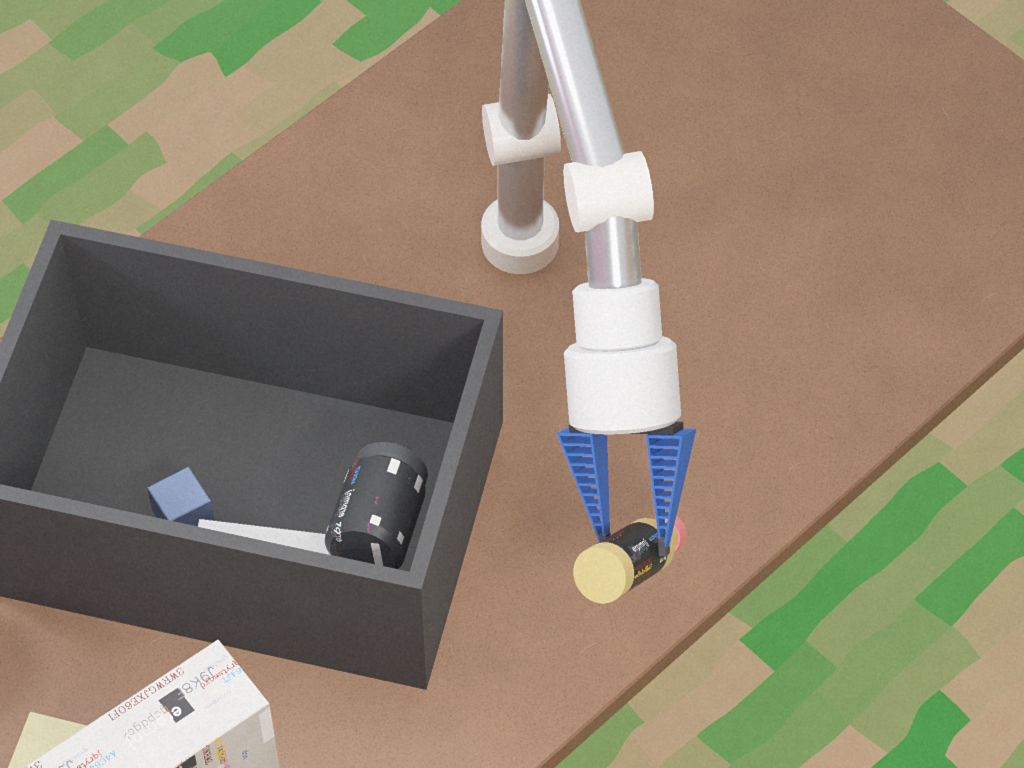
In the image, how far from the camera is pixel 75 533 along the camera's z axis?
2113mm

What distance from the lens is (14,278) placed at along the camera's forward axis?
3.371 m

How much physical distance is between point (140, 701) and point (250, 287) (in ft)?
1.369

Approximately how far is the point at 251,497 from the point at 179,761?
405mm

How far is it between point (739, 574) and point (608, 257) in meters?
0.361

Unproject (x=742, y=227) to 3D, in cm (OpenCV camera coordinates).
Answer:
(20.6, -14.0, 244.4)

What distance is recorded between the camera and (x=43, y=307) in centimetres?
222.3

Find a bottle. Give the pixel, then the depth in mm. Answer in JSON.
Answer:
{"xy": [624, 560], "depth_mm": 2024}

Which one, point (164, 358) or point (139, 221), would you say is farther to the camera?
point (139, 221)

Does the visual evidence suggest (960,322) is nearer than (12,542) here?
No

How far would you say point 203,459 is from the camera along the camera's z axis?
230.9cm

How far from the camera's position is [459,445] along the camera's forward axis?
2.121m

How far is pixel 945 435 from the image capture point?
10.673 ft

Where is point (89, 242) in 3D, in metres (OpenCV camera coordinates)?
(-0.344, -0.115, 2.228)

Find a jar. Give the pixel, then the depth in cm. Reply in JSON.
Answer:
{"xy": [378, 506], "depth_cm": 214.8}

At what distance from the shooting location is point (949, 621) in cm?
311.9

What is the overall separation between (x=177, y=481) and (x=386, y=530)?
0.213 metres

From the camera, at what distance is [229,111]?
3.512m

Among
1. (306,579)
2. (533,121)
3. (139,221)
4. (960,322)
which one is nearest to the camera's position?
(306,579)
